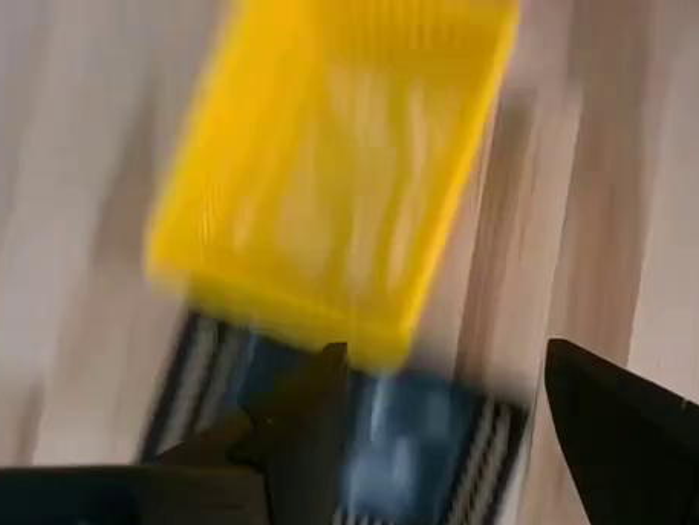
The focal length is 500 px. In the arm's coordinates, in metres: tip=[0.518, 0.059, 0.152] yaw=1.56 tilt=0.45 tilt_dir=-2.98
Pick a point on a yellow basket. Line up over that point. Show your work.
Yellow basket: at (328, 169)
Going straight down, the gripper lands at: (449, 336)
Gap right in the image ≈ -0.065 m
Gap up in the image ≈ 0.089 m
Image right, in the arm's axes = (cos(yaw), sin(yaw)) = (cos(1.56), sin(1.56)) = (0.011, 1.000)
Image up, in the arm's axes = (-sin(yaw), cos(yaw)) = (-1.000, 0.011)
Move = gap right * image right + gap up * image up = -0.065 * (0.011, 1.000) + 0.089 * (-1.000, 0.011) = (-0.090, -0.064) m
New position = tip + move = (0.518, 0.059) + (-0.090, -0.064) = (0.428, -0.005) m
Length of the move = sqrt((-0.090)^2 + (-0.064)^2) = 0.110 m
Lined up before the move (within 0.02 m)? 0.110 >= 0.02, so no
